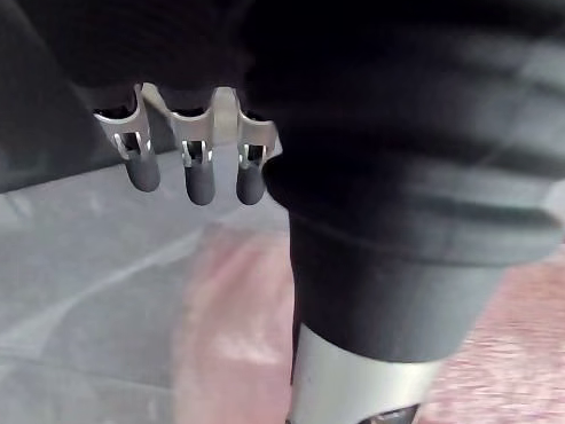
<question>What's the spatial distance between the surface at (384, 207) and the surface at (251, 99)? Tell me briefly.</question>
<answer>Looks like 3.4 cm.</answer>
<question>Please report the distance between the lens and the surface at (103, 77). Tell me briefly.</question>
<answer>8.4 cm.</answer>
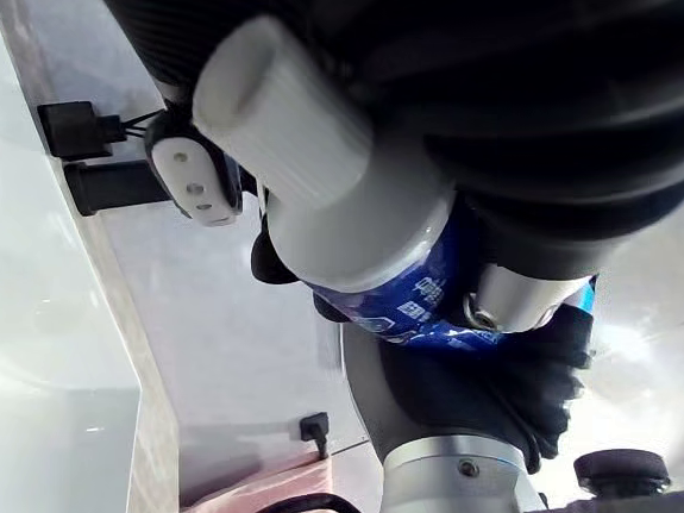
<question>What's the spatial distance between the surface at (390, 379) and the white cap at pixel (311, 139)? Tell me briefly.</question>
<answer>Looks like 14.5 cm.</answer>
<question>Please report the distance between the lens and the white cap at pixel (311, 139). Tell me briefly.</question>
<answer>5.6 cm.</answer>
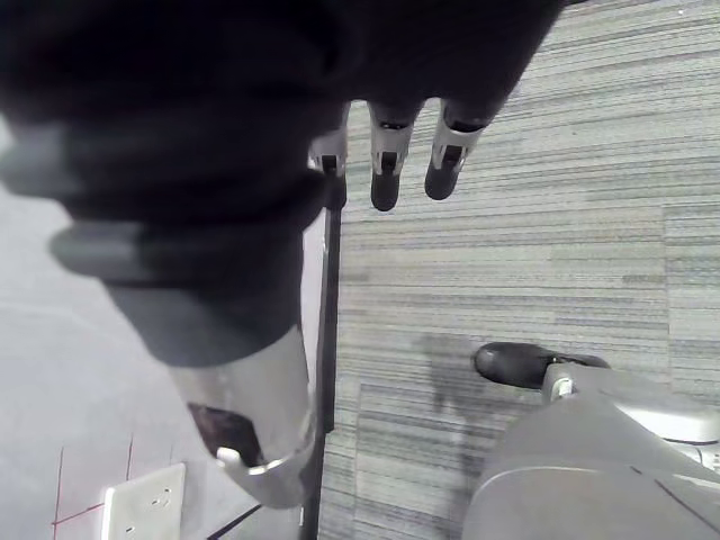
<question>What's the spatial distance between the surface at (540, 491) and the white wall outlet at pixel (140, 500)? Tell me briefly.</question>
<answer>Looks like 35.1 cm.</answer>
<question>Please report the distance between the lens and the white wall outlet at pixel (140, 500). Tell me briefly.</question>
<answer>31.7 cm.</answer>
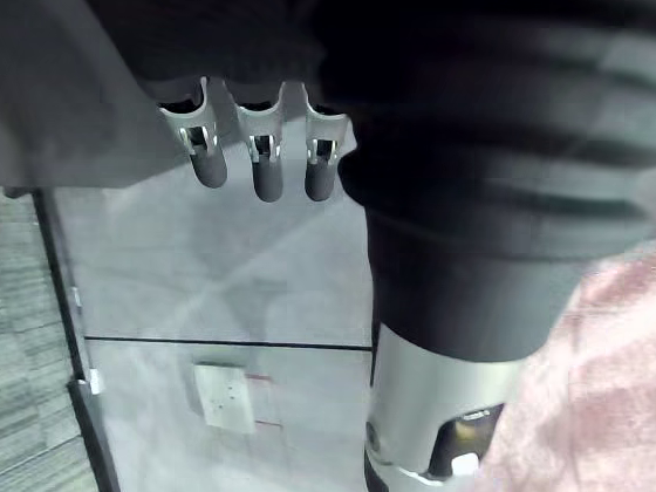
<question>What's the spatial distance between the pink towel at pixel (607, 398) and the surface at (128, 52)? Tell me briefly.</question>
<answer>Looks like 26.0 cm.</answer>
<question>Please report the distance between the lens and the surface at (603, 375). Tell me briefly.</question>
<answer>19.1 cm.</answer>
